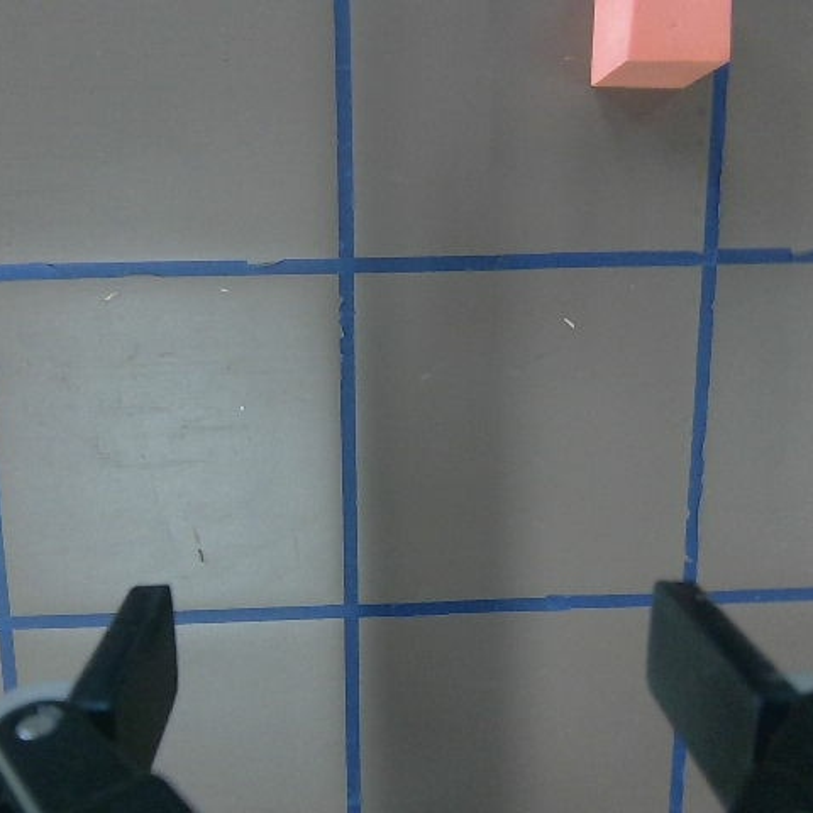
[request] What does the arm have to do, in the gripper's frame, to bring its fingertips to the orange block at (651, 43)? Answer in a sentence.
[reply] The hand-frame displacement from the fingertips to the orange block at (651, 43) is 5.8 in to the right, 7.0 in up and 12.9 in forward.
